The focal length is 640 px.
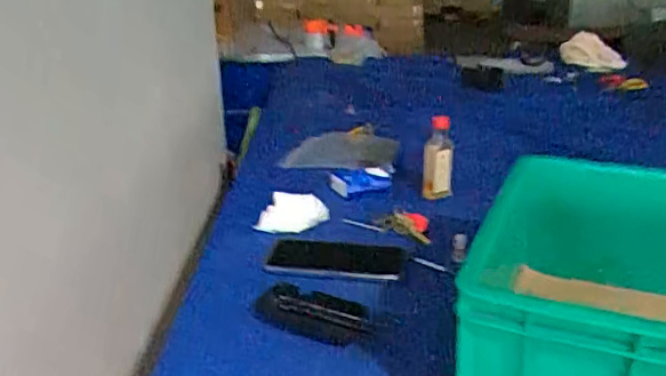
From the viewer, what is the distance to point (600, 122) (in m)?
1.85

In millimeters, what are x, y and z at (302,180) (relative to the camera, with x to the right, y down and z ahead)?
(-46, -12, 933)

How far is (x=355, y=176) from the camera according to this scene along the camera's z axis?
910 mm

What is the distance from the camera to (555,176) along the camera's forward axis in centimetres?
63.2

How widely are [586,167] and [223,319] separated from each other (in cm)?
42.5

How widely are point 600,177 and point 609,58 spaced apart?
1.11 meters

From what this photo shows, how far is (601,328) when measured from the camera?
410 millimetres

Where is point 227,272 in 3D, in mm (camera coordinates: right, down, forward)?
(-123, 99, 740)

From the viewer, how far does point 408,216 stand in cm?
81.8

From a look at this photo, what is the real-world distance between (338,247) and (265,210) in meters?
0.12

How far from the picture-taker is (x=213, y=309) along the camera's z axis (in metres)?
0.74

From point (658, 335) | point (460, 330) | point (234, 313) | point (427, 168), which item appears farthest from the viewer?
point (427, 168)

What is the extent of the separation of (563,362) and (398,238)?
0.40 meters

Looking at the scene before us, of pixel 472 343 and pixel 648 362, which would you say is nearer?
pixel 648 362

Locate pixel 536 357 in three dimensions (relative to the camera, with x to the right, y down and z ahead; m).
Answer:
(0.140, 0.117, 0.440)

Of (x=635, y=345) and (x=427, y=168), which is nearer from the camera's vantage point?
(x=635, y=345)

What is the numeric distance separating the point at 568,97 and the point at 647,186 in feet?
3.70

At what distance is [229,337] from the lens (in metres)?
0.73

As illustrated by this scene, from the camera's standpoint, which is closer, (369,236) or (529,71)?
(369,236)

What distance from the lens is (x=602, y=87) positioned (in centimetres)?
167.8

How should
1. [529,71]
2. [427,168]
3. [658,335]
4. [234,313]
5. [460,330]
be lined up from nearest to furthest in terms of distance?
[658,335]
[460,330]
[234,313]
[427,168]
[529,71]

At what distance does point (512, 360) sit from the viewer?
17.72 inches

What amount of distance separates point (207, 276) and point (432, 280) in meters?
0.26
